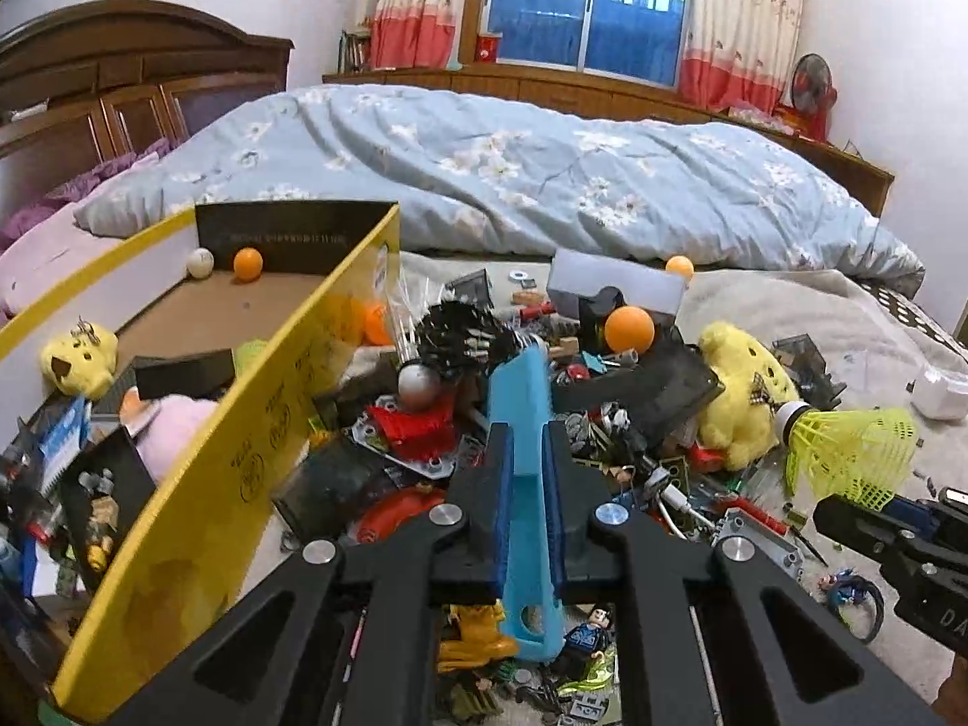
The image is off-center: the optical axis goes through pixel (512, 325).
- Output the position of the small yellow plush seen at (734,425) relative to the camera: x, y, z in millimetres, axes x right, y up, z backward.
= (126, -60, -219)
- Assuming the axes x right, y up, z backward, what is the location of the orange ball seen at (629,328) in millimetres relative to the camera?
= (81, -2, -308)
